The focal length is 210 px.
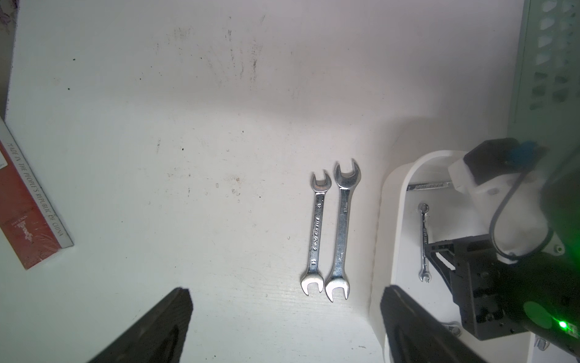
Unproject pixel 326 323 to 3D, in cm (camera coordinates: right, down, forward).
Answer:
(4.9, 17.8, 27.9)

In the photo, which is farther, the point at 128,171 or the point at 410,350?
the point at 128,171

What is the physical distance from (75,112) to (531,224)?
0.48 meters

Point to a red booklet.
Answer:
(25, 205)

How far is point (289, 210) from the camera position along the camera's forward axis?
274 mm

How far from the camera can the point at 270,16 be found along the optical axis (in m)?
0.27

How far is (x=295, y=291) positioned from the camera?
27.6cm

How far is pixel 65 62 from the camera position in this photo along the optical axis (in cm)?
25.7

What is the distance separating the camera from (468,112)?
0.28 m

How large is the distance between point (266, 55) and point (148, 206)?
239 mm

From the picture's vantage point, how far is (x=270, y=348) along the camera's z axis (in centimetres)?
27.7

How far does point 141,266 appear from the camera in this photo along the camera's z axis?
0.27 m

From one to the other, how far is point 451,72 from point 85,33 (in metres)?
0.48

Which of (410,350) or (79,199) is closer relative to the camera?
(410,350)

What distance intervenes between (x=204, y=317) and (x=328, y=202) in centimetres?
21.6

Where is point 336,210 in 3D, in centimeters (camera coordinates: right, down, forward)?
(6.1, 3.6, 27.7)

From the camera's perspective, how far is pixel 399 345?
0.273 ft
